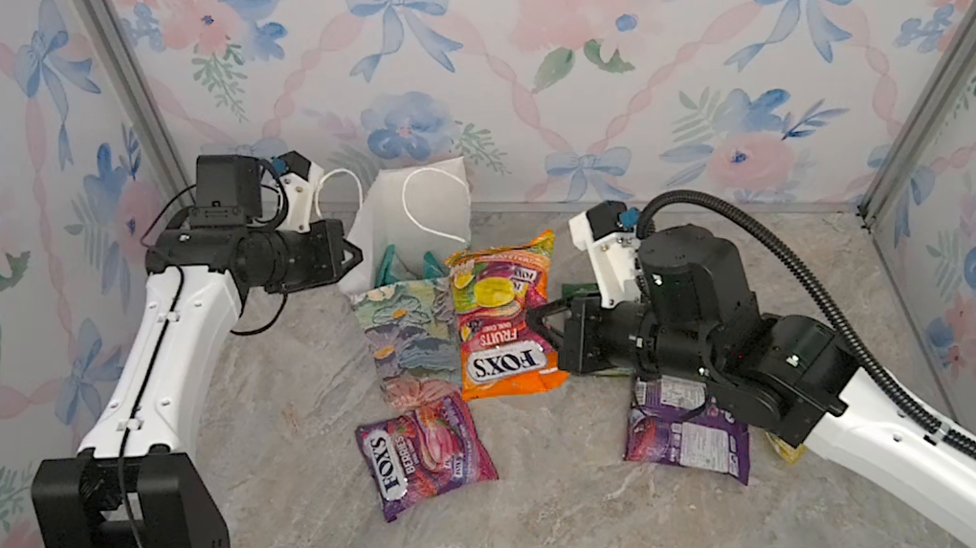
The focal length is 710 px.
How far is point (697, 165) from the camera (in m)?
1.209
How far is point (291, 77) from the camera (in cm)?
107.3
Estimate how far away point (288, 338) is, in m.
1.067
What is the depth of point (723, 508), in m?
0.902
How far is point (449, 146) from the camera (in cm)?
118.2
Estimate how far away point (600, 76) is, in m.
1.072
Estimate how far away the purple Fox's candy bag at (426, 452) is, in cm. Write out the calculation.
Edges: (372, 473), (479, 430)
Physical span ≈ 14.7 cm
Span in the image = √((479 - 372)² + (473 - 430)²) = 115 px
Distance from the camera = focal length × physical span / span in the image = 710 × 14.7 / 115 = 90.8 cm
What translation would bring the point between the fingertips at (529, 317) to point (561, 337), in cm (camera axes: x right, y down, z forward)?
2.8, 1.7, -2.5
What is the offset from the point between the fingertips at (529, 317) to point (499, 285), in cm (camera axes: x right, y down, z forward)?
-3.0, -3.2, 1.7
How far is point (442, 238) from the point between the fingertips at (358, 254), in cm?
10.5
